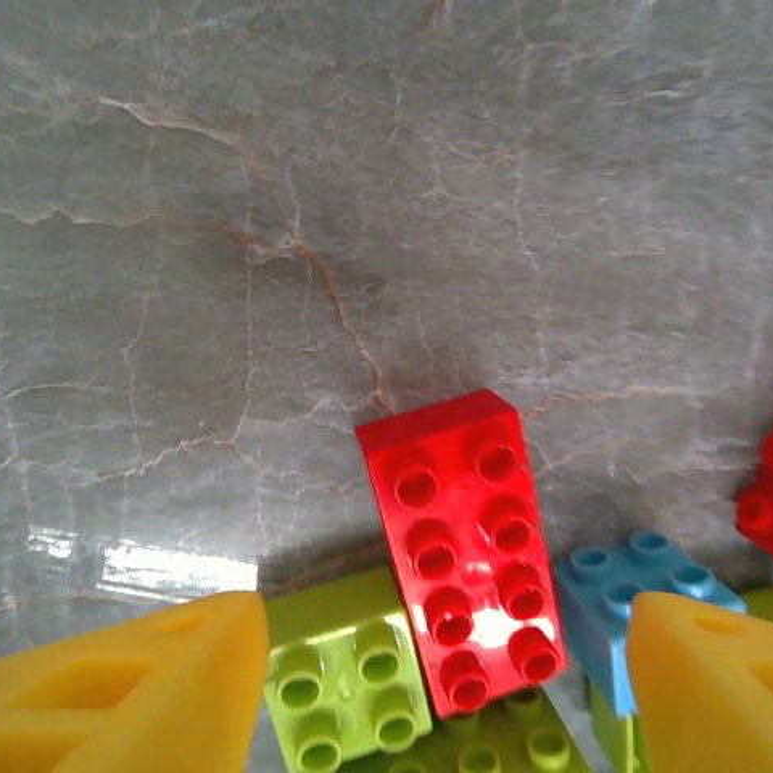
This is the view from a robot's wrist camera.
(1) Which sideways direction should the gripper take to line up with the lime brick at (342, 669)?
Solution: left
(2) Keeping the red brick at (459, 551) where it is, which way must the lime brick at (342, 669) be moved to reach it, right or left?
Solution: right
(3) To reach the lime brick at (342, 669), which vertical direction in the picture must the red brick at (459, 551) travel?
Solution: down
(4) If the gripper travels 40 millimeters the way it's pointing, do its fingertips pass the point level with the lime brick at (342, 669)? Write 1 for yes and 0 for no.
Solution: 1
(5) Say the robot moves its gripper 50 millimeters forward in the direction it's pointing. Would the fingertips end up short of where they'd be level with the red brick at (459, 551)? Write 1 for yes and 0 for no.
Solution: 0
